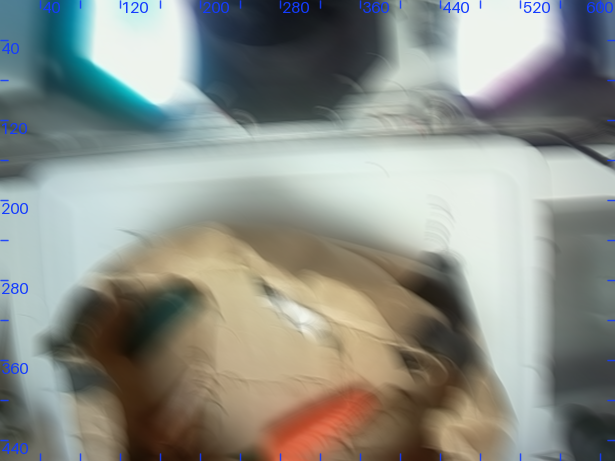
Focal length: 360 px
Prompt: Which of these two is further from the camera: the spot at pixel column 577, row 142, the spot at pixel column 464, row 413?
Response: the spot at pixel column 577, row 142

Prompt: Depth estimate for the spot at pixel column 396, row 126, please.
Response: 27.9 cm

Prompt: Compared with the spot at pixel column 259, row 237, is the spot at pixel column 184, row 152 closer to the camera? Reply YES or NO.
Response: NO

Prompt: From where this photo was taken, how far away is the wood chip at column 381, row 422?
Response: 29.1 cm

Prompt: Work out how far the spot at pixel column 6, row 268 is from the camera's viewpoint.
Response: 29.4 cm

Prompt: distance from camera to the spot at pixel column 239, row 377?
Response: 29.6 cm

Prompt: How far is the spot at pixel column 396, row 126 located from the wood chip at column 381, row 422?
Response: 24.1 cm

